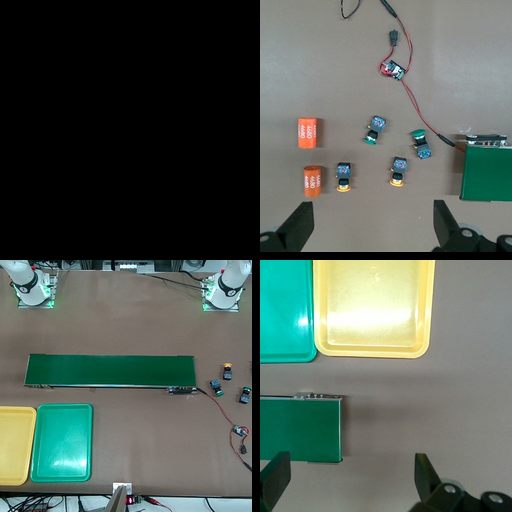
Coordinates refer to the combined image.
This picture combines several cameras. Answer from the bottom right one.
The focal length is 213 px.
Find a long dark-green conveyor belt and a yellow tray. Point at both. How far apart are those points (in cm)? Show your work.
Long dark-green conveyor belt: pixel (263, 427), depth ~ 48.6 cm
Yellow tray: pixel (372, 298), depth ~ 49.8 cm
Offset in the image plane ~ 39.2 cm
Depth offset = 49.8 - 48.6 = 1.2 cm
Total distance = sqrt(offset in the image plane**2 + depth offset**2) = sqrt(39.2**2 + 1.2**2) = 39.2 cm
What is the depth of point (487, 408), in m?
0.539
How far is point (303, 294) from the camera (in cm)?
50.0
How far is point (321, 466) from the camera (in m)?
0.580
